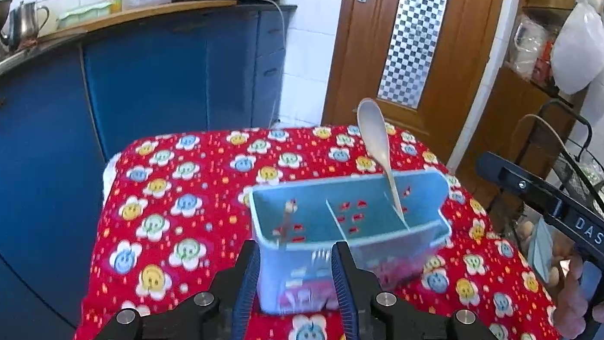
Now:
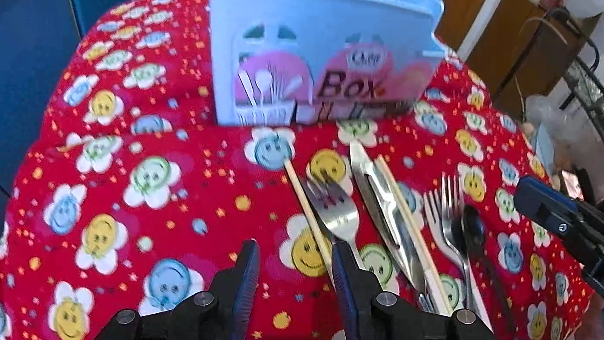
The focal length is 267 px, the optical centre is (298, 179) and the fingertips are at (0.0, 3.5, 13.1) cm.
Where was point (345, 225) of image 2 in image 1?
out of view
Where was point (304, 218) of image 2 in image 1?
out of view
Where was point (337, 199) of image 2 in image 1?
out of view
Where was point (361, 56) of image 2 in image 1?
[380, 269]
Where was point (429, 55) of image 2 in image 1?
[435, 243]
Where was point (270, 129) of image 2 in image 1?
[306, 318]
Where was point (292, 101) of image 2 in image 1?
[324, 298]
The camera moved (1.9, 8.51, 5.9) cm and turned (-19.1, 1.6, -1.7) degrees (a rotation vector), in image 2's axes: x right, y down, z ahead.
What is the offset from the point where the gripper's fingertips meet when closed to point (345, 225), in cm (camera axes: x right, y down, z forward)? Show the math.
Same point in image 1: out of view, so can't triangulate
Depth ≈ 15.5 cm
Right of the camera = (x - centre x) × depth / focal length = (345 - 298) × 15.5 / 267 = 2.7 cm
Down from the camera = (y - centre y) × depth / focal length = (225 - 179) × 15.5 / 267 = 2.7 cm
From the fingertips = (right, down, depth) - fingertips = (2.7, 2.7, 15.5) - (0.0, 3.5, 13.1) = (2.7, -0.8, 2.4) cm
Between the fingers? no
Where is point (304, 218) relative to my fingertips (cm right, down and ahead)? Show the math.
Same point in image 1: out of view, so can't triangulate
Depth ≈ 16.3 cm
Right of the camera = (x - centre x) × depth / focal length = (304 - 298) × 16.3 / 267 = 0.4 cm
Down from the camera = (y - centre y) × depth / focal length = (218 - 179) × 16.3 / 267 = 2.4 cm
From the fingertips = (right, down, depth) - fingertips = (0.4, 2.4, 16.3) - (0.0, 3.5, 13.1) = (0.4, -1.1, 3.2) cm
Between the fingers? no
